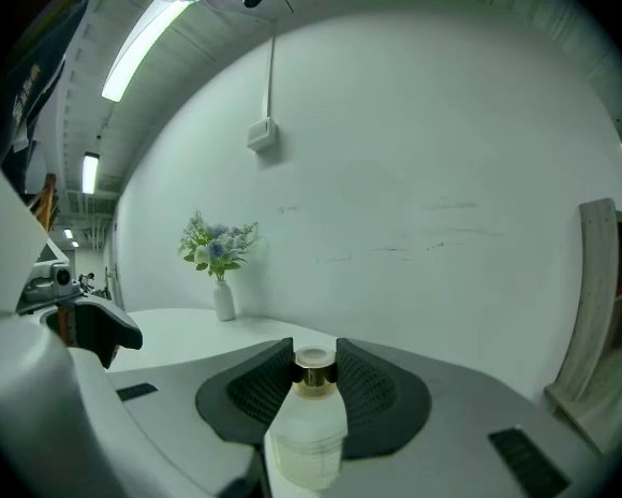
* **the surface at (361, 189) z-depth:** 39.5 centimeters
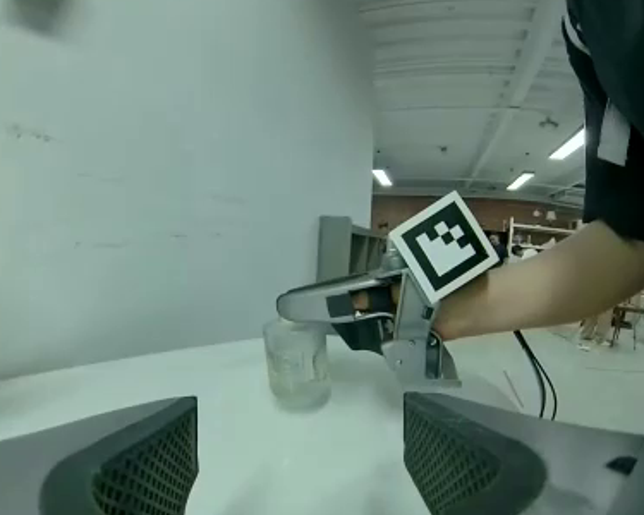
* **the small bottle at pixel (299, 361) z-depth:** 24.8 centimeters
